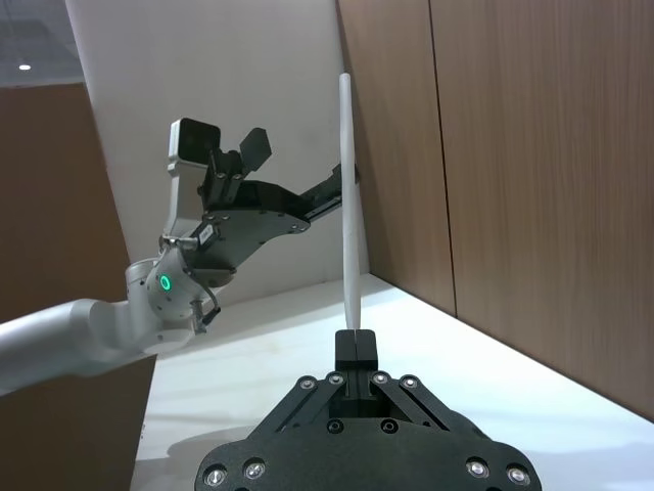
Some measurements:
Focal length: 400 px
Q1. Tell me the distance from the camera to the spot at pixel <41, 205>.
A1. Roughly 79.1 cm

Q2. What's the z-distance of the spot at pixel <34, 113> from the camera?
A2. Roughly 75.5 cm

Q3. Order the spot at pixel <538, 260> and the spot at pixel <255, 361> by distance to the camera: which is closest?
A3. The spot at pixel <538, 260>

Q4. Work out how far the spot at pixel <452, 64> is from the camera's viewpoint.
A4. Roughly 58.0 cm

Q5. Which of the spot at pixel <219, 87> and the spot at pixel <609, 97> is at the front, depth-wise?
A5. The spot at pixel <609, 97>

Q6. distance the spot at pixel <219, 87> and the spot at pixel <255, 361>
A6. Roughly 57.5 cm

